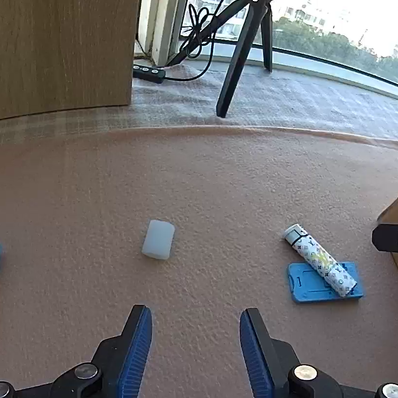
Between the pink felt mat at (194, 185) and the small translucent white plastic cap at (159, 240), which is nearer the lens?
the small translucent white plastic cap
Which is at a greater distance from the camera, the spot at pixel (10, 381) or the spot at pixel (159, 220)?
the spot at pixel (159, 220)
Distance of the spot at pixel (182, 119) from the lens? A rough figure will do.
35 cm
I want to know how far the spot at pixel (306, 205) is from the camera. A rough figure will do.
31 cm
